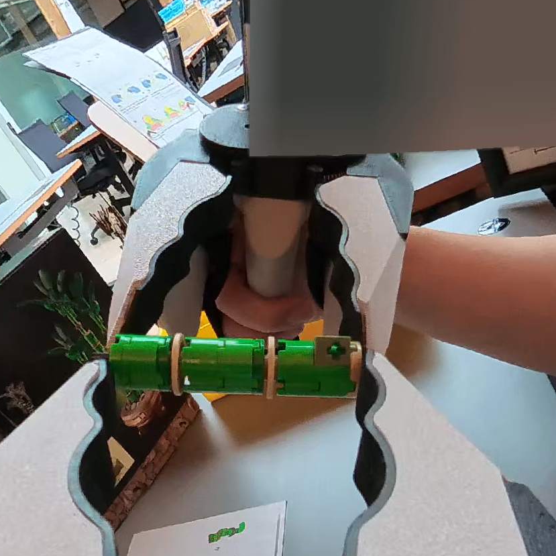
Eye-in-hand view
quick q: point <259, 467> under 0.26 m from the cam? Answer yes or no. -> no
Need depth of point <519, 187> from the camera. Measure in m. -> 0.722
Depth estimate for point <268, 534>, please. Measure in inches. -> 17.2
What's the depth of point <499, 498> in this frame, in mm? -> 84
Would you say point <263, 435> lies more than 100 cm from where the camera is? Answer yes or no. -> no
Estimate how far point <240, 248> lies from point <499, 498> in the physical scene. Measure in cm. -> 18.9
